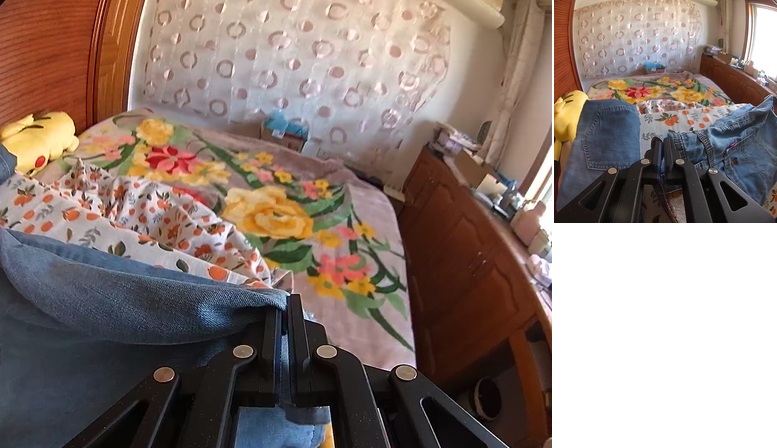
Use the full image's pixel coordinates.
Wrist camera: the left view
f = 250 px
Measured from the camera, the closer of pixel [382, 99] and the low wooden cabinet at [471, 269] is the low wooden cabinet at [471, 269].
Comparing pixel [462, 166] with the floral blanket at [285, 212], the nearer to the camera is the floral blanket at [285, 212].
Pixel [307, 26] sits 1320 mm from the camera.
